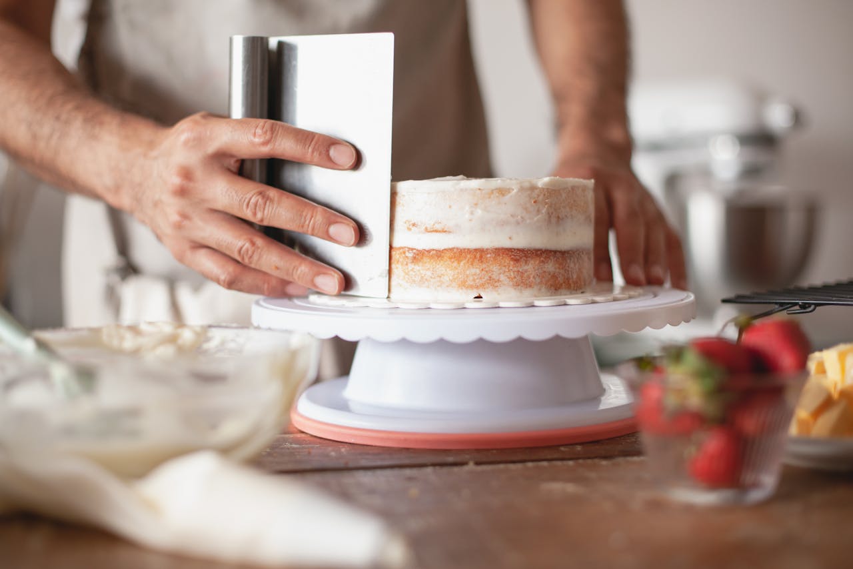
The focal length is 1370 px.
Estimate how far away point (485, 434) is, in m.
0.863
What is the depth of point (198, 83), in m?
1.279
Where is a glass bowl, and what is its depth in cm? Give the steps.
Pixel: (713, 431)
Endpoints: (636, 416), (785, 445)
Apparent size = sqrt((785 - 636)^2 + (445 - 416)^2) = 152 px
Real size: about 7.9 cm
Distance from the camera = focal length * real size / apparent size = 1370 * 7.9 / 152 = 71.2 cm
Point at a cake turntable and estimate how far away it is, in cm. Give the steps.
Pixel: (474, 365)
Endpoints: (255, 325), (692, 318)
Apparent size = sqrt((692 - 255)^2 + (325 - 318)^2) = 437 px
Real size: about 28.8 cm
Distance from the camera = focal length * real size / apparent size = 1370 * 28.8 / 437 = 90.3 cm
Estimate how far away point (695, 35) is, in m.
2.507
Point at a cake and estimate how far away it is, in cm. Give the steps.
Pixel: (490, 238)
Endpoints: (390, 243), (592, 233)
Apparent size = sqrt((592 - 390)^2 + (243 - 233)^2) = 202 px
Real size: about 14.0 cm
Distance from the camera = focal length * real size / apparent size = 1370 * 14.0 / 202 = 95.0 cm
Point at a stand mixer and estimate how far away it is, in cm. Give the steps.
Pixel: (722, 185)
Endpoints: (687, 81), (758, 288)
Apparent size = sqrt((758 - 687)^2 + (288 - 81)^2) = 219 px
Real size: about 32.1 cm
Distance from the camera = focal length * real size / apparent size = 1370 * 32.1 / 219 = 200.8 cm
